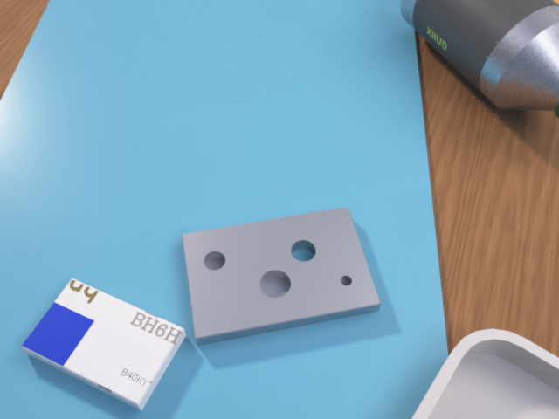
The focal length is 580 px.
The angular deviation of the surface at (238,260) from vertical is 90°.
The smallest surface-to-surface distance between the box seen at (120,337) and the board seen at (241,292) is 0.5 cm.
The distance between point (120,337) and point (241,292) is 6.5 cm.
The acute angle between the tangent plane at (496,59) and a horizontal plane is 69°.
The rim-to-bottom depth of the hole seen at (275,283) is 0.7 cm.
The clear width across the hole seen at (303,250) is 1.4 cm.
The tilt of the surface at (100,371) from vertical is 90°.
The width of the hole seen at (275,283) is 1.7 cm.
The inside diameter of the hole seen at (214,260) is 1.2 cm.
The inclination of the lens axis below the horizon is 55°.
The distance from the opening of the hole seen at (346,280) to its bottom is 0.6 cm.
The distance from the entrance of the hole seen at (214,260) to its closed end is 0.7 cm.
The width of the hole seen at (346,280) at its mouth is 0.6 cm.
